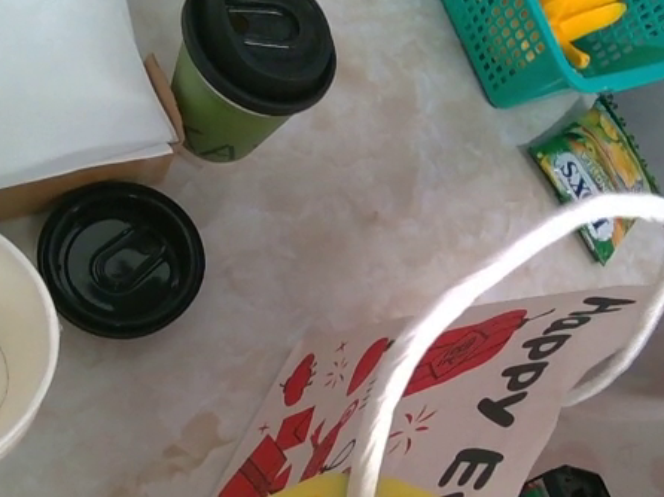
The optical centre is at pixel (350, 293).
Determine the vector, in inches, from the camera's origin to the loose black lid, with components along x right, y down, z forward.
[-5.3, -0.8, 13.6]
What are the camera-frame x, y, z coordinates of the coffee, in inches? The axes are x right, y down, z forward.
[-2.0, -4.8, 11.8]
